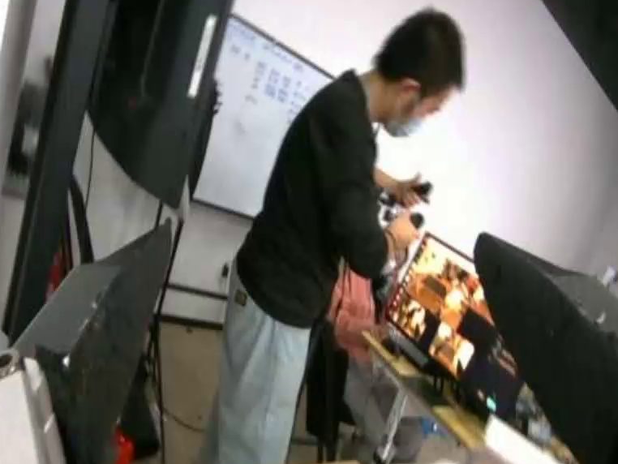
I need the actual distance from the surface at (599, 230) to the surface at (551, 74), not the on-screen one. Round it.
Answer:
7 feet or so.
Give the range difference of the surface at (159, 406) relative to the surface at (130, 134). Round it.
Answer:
5 feet behind.
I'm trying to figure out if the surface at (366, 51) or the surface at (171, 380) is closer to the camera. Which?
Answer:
The surface at (171, 380) is closest.
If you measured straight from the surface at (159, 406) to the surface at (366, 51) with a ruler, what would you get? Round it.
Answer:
About 8 feet.
